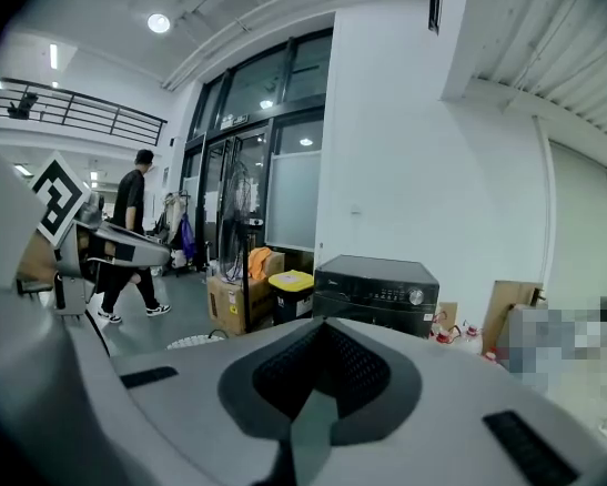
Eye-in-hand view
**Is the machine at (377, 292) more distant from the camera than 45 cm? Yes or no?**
Yes

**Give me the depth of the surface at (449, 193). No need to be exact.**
Approximately 102 cm

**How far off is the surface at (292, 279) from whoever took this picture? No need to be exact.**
Approximately 150 cm

